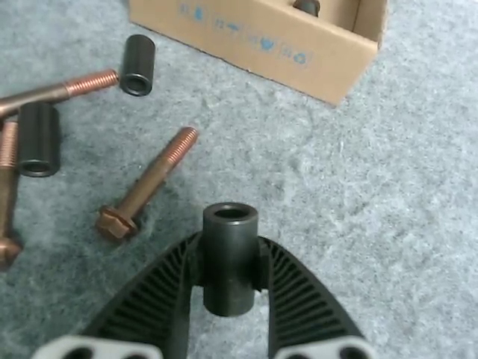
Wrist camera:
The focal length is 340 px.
Next: overall length of the sleeve seen at (231, 284). Answer: I'd guess 4.0 centimetres.
The sleeve seen at (231, 284): how wide? Answer: Maybe 2.4 centimetres.
